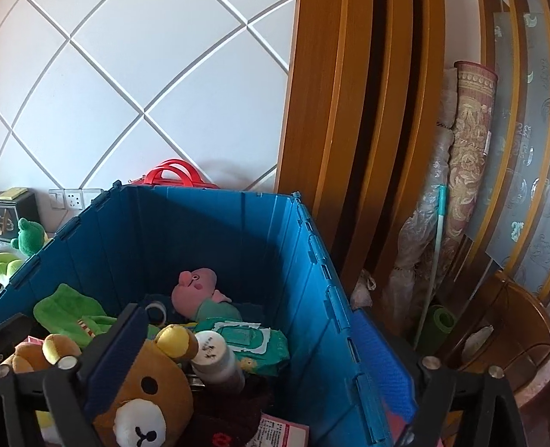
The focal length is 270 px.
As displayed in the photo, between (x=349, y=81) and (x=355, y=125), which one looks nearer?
(x=349, y=81)

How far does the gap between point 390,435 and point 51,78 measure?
3.746 ft

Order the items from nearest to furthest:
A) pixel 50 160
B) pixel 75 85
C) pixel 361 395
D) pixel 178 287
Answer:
pixel 361 395 < pixel 178 287 < pixel 75 85 < pixel 50 160

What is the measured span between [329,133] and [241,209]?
345 millimetres

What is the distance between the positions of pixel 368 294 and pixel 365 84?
72.9 cm

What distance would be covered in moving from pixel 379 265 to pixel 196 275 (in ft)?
2.238

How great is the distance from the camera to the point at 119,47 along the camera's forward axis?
0.581m

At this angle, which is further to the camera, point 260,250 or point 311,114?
point 311,114

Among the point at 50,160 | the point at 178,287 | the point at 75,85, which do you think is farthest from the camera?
the point at 50,160

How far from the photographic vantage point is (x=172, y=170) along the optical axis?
0.687m

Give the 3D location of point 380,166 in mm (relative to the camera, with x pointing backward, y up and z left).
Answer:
(-746, 172, -322)

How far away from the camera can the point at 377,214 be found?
822 millimetres

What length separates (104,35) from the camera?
1.786 ft

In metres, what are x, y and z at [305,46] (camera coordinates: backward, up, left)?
(-0.595, 0.475, -0.095)

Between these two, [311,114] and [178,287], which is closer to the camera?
[178,287]

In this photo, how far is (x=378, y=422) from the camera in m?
0.145

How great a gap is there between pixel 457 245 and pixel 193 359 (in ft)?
3.592

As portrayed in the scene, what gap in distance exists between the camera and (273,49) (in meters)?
0.683

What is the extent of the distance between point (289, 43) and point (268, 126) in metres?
0.285

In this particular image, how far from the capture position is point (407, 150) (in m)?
0.753

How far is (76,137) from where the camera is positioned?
2.215 ft

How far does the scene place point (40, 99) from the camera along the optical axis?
572 mm

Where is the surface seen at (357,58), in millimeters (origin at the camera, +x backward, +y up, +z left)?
(-588, 442, -232)
